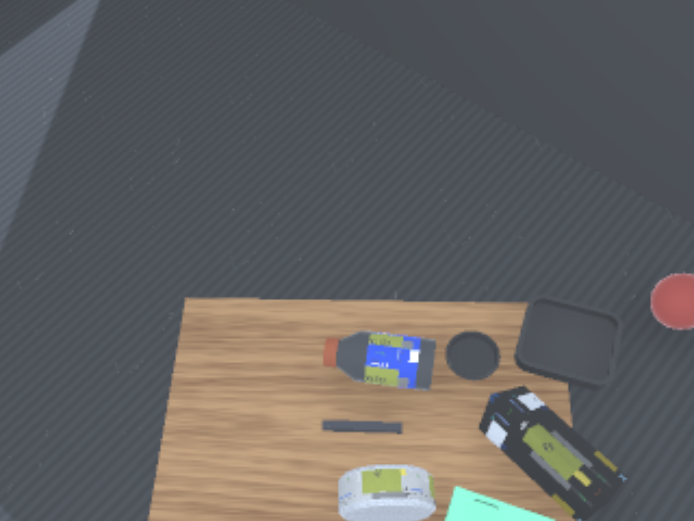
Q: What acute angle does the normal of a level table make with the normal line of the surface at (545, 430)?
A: approximately 52 deg
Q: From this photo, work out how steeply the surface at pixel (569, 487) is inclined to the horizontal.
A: approximately 90 deg
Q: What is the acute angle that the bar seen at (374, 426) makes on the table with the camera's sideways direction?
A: approximately 3 deg
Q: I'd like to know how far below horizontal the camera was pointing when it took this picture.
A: approximately 57 deg
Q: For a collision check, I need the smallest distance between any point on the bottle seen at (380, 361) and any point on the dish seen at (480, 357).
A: approximately 0.011m
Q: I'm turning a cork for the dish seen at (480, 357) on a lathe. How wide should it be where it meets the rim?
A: approximately 0.051m
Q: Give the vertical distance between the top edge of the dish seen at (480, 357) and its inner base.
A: approximately 0.006m
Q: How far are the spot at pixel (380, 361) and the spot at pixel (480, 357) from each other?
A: approximately 0.115m
